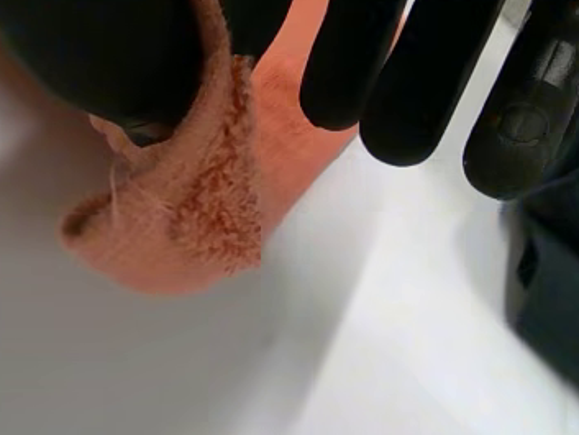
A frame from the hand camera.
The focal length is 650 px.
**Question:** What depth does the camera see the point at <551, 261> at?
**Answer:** 27.2 cm

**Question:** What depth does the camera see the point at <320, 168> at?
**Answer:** 26.3 cm

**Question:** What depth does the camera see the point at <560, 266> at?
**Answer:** 27.1 cm

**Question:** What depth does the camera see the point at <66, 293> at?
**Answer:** 16.3 cm

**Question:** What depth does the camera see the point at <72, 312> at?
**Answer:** 16.1 cm

